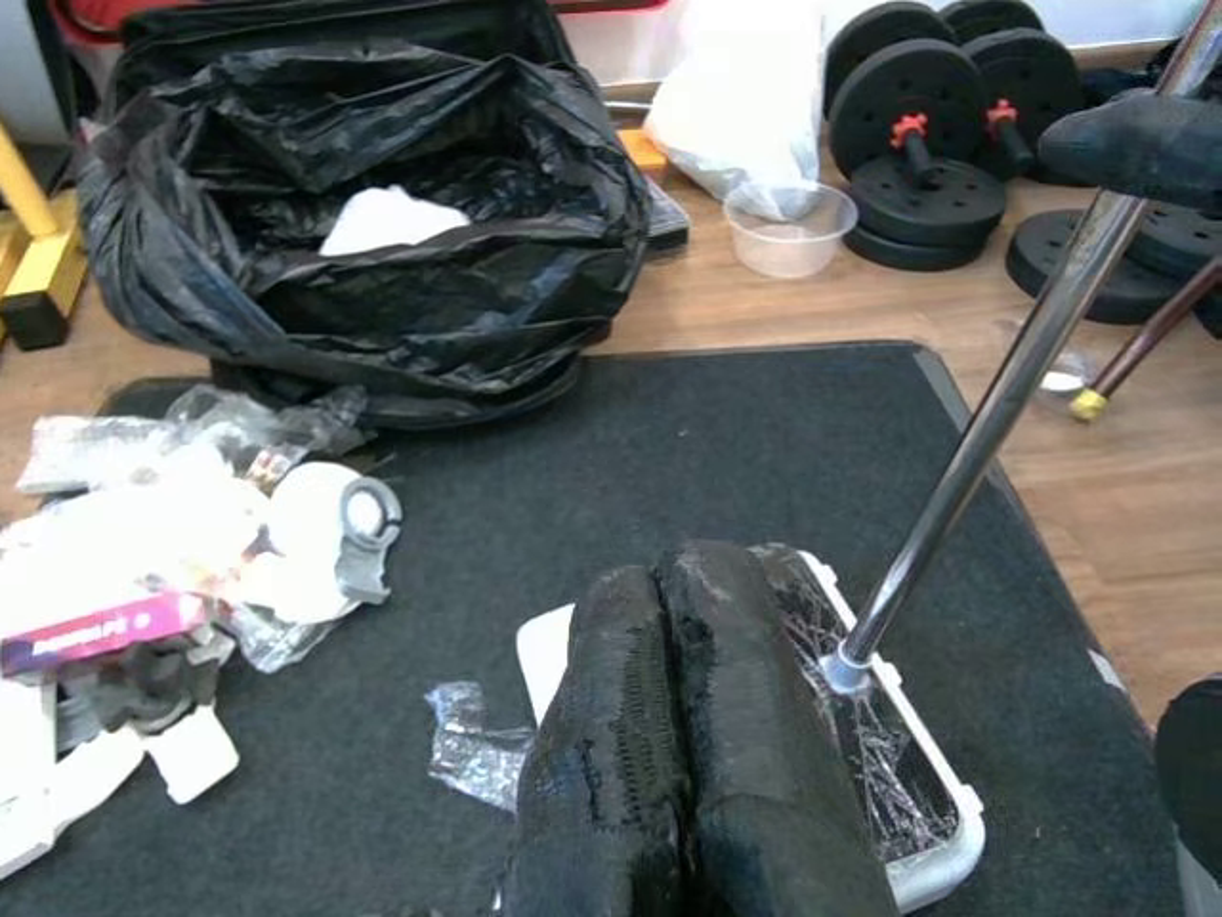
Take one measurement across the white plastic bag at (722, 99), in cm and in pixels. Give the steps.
Actual span ~ 23.9 cm
Endpoints: (653, 99), (820, 99)
Span in the image = 820 - 653 = 167 px
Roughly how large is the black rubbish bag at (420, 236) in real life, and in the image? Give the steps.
Actual span ~ 51.2 cm
Endpoints: (81, 189), (639, 267)
Span in the image = sqrt((639 - 81)**2 + (267 - 189)**2) = 563 px
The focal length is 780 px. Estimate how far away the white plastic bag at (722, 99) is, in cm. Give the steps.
Depth = focal length * actual span / span in the image = 780 * 23.9 / 167 = 111.6 cm
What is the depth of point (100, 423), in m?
0.812
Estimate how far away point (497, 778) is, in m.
0.560
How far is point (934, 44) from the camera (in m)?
1.024
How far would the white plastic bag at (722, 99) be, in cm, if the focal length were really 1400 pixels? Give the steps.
Depth = focal length * actual span / span in the image = 1400 * 23.9 / 167 = 200.4 cm
